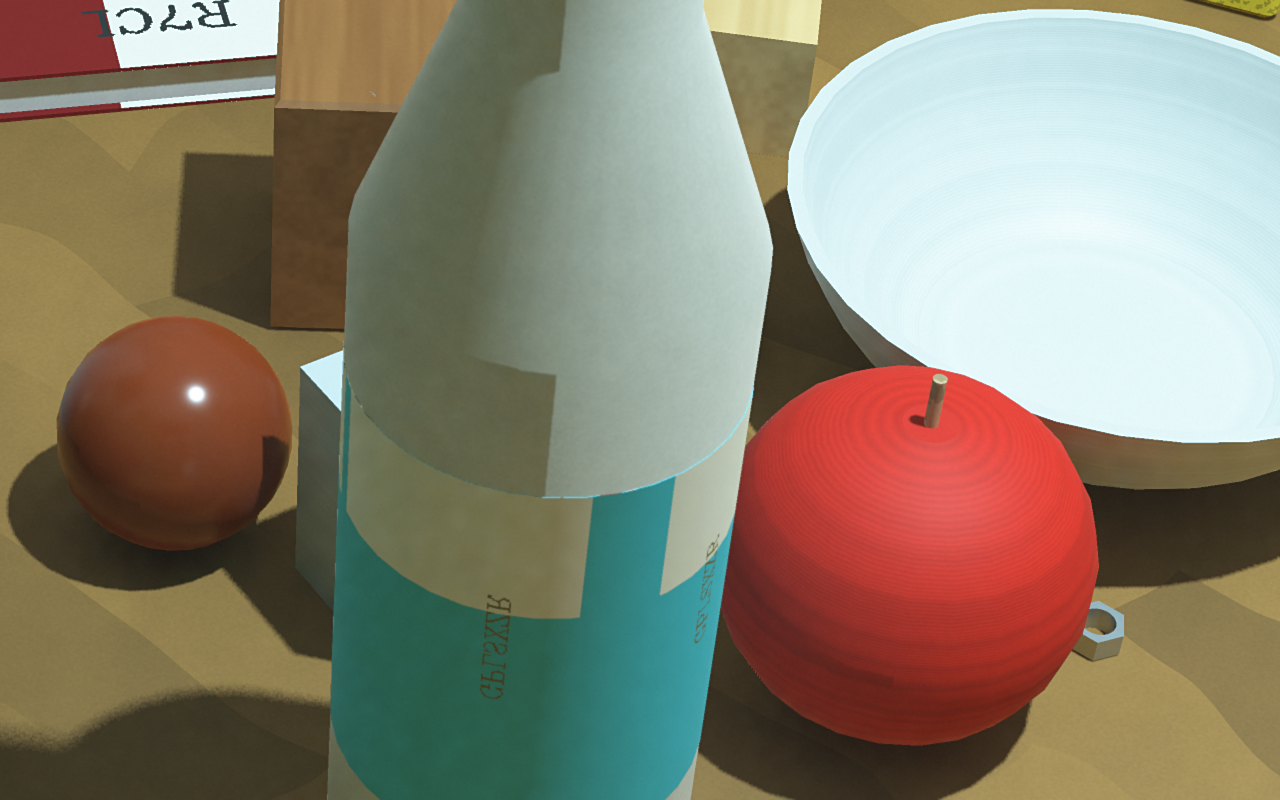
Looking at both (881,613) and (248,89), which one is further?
(248,89)

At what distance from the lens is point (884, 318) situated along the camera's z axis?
0.639 m

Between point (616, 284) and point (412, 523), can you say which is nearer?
point (616, 284)

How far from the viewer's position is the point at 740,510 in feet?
1.785

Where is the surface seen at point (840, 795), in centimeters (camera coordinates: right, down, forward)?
(3.5, 7.0, 55.7)

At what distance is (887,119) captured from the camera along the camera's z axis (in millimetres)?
658

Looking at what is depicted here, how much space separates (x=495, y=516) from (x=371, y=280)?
38 millimetres

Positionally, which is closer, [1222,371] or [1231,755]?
[1231,755]

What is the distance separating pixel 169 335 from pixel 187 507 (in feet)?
0.102

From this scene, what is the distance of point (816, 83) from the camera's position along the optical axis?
2.350 ft

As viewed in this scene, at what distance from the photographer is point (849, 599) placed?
52.8 cm

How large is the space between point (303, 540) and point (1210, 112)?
0.223m

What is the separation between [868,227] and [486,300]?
0.784 ft

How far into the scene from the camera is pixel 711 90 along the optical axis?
1.386 feet

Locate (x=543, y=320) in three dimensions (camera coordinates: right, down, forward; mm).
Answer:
(-13, -11, 421)

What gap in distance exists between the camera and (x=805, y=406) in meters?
0.549

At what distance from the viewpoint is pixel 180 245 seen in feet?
2.143

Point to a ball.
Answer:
(174, 433)
